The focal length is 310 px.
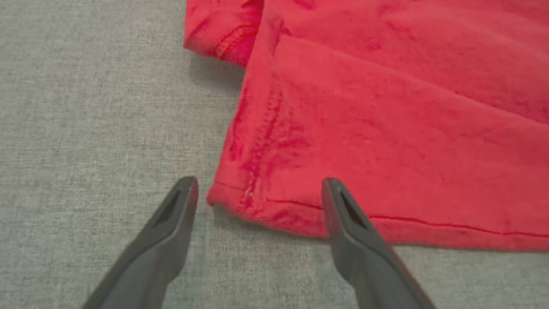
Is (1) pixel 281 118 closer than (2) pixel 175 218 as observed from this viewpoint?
No

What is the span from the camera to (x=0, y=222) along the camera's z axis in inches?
4.12

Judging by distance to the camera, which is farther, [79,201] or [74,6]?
[74,6]

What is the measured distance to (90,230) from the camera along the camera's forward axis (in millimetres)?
108

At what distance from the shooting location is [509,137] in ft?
0.478

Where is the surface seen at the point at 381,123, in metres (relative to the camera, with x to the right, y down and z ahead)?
(0.048, -0.014, 0.145)

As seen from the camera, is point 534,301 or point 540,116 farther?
point 540,116

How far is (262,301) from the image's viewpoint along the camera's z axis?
107 millimetres

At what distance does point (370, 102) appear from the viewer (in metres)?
0.148

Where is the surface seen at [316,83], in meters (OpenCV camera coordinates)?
(0.019, -0.032, 0.145)

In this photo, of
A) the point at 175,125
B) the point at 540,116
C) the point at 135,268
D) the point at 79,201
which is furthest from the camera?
the point at 540,116

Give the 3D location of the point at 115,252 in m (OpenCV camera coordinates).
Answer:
(-0.058, 0.036, 0.106)

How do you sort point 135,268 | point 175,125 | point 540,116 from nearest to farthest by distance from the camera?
1. point 135,268
2. point 175,125
3. point 540,116

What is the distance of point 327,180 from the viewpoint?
4.05 inches

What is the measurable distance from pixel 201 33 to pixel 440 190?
123mm

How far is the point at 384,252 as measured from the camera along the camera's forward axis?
0.252 ft

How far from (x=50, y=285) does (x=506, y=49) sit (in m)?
0.235

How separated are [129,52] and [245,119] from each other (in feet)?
0.290

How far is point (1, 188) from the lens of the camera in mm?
111

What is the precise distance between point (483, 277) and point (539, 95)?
99mm

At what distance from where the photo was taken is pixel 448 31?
179 mm

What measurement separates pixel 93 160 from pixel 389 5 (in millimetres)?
182

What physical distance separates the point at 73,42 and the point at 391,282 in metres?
0.183
